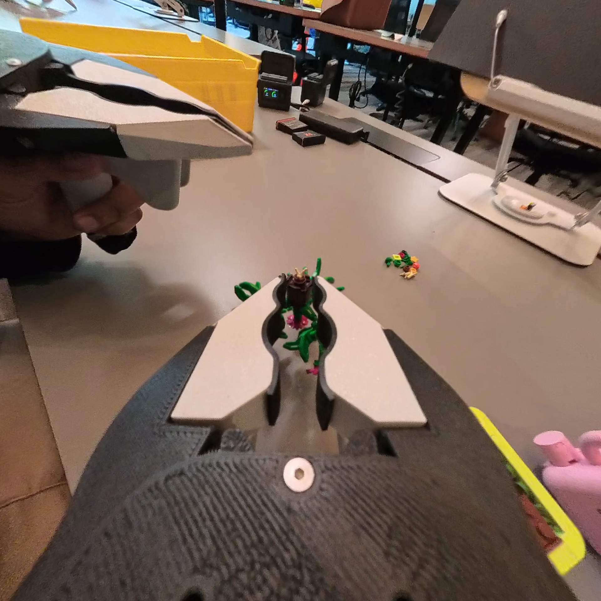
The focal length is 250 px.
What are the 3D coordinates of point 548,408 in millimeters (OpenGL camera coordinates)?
(192, -84, -195)

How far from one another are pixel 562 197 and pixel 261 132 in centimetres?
313.7

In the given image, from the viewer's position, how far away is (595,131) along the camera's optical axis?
26.0 cm

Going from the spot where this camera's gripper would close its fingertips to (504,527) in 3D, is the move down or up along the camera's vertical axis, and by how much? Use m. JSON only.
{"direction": "down", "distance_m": 0.056}

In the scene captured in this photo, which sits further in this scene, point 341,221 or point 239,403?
point 341,221

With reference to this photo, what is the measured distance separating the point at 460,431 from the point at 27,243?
290mm

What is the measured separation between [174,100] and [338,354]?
0.519 feet

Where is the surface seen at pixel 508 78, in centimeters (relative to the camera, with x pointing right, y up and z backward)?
(25.0, 26.7, -30.3)

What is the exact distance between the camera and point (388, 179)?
0.432 m

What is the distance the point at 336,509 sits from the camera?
0.149ft

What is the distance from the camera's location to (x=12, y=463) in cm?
13.6

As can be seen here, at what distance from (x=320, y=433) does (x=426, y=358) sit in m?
0.111

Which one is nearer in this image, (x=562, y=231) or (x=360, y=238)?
(x=360, y=238)

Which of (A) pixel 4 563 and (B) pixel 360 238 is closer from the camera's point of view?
(A) pixel 4 563

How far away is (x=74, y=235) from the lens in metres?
0.197

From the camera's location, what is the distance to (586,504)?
0.134 m

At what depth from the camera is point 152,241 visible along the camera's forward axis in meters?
0.255

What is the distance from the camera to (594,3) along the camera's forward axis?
261 millimetres

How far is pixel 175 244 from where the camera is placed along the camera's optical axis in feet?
0.845

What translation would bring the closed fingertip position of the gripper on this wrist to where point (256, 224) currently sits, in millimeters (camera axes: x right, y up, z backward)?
(-52, 75, -145)

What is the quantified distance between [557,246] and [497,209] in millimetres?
96

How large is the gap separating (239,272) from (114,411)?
142 mm

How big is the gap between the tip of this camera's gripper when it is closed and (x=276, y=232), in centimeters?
15.8

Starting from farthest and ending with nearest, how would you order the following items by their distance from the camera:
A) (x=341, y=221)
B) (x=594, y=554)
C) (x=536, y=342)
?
(x=341, y=221)
(x=536, y=342)
(x=594, y=554)

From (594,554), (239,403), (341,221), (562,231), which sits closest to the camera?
(239,403)

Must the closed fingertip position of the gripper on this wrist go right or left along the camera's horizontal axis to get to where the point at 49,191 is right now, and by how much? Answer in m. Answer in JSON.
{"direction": "left", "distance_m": 0.162}

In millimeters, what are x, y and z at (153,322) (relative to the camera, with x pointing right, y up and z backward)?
(-115, -17, -198)
